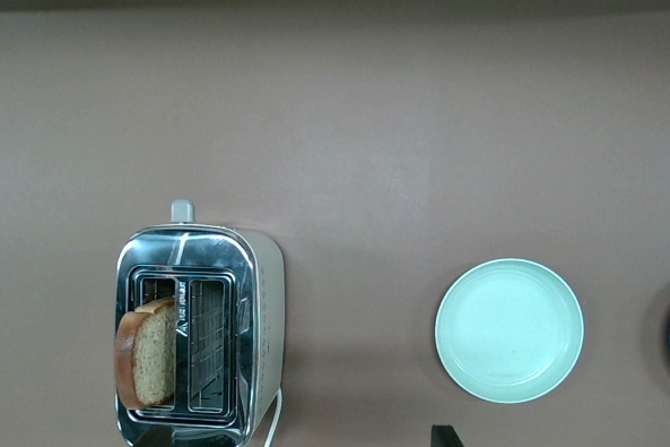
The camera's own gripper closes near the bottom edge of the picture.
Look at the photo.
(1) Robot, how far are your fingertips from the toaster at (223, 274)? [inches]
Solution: Estimated at 12.1in.
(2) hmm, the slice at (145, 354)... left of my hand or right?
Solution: I'd say left.
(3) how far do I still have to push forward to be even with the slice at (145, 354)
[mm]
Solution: Close to 261mm.
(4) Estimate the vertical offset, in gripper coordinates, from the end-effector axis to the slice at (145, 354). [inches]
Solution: The gripper should go 1.8in down.
